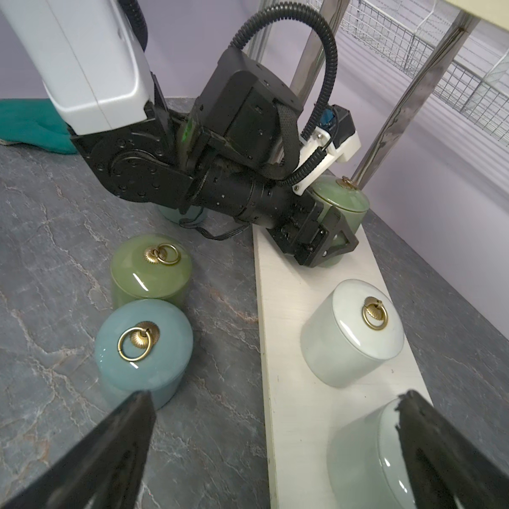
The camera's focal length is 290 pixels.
Input: Let me know the length of the pale grey-white canister at pixel x=353, y=336.
1. 21.2 cm
2. 44.3 cm
3. 10.2 cm
4. 4.9 cm
Output: 3
Input: What is the direct line distance between the green canister at pixel x=152, y=264 and the pale grey-white canister at pixel x=353, y=336?
1. 19.7 cm
2. 5.2 cm
3. 38.2 cm
4. 10.1 cm
Output: 1
